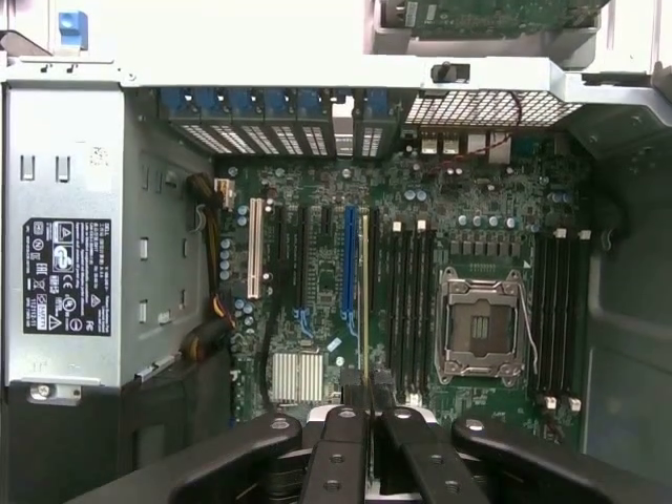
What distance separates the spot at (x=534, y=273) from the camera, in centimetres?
35.5
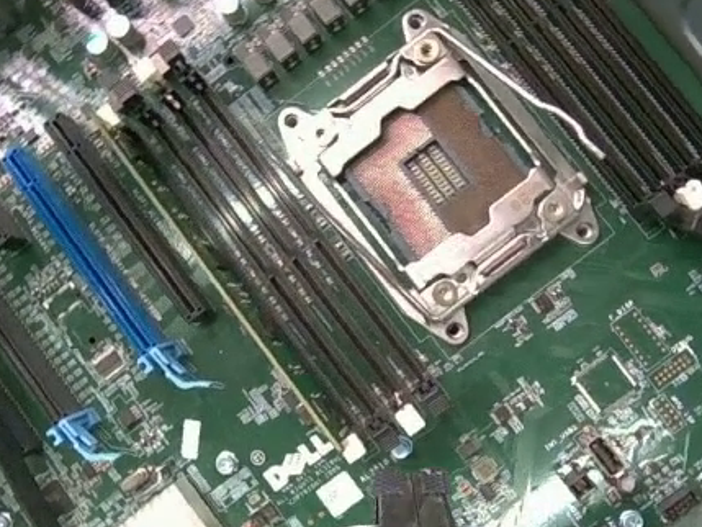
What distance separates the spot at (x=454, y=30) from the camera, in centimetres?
23.0
